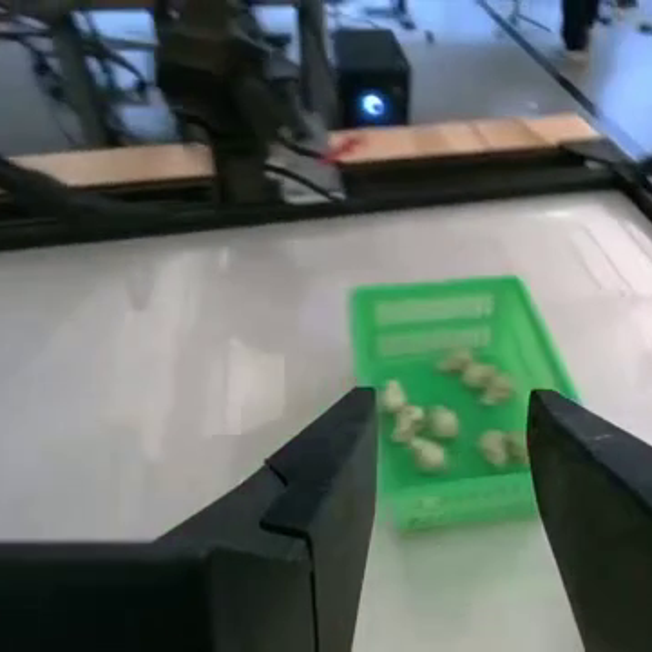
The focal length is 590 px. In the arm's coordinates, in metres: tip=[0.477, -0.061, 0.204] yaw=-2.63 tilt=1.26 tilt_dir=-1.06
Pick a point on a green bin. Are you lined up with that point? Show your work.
Green bin: at (459, 310)
Going straight down, the gripper lands: below the picture
Offset right in the picture ≈ 0.022 m
Offset up in the picture ≈ 0.237 m
Picture right, in the arm's axes = (cos(yaw), sin(yaw)) = (cos(-2.63), sin(-2.63)) = (-0.872, -0.490)
Picture up, in the arm's axes = (-sin(yaw), cos(yaw)) = (0.490, -0.872)
Move = offset right × picture right + offset up × picture up = 0.022 × (-0.872, -0.490) + 0.237 × (0.490, -0.872) = (0.097, -0.217) m
Target = tip + move = (0.477, -0.061) + (0.097, -0.217) = (0.574, -0.278) m
Length of the move = √(0.097² + (-0.217)²) = 0.238 m
Lined up (within 0.02 m)? 0.238 ≥ 0.02, so no
